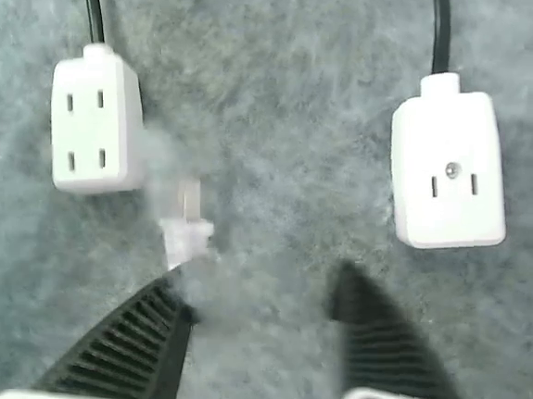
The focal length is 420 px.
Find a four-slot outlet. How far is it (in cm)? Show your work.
Location: (95, 134)
Edge pixels: (95, 44), (98, 193)
Size in pixels = √((98 − 95)² + (193 − 44)²) = 149 px
Actual size ≈ 5.9 cm
Depth = focal length × actual size ÷ size in pixels = 420 × 5.9 ÷ 149 = 16.6 cm
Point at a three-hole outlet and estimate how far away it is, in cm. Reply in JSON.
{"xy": [449, 166], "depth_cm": 13.3}
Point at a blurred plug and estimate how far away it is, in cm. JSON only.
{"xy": [185, 231], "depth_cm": 16.4}
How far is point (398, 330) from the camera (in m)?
0.096
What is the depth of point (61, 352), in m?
0.168
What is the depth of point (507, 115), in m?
0.149
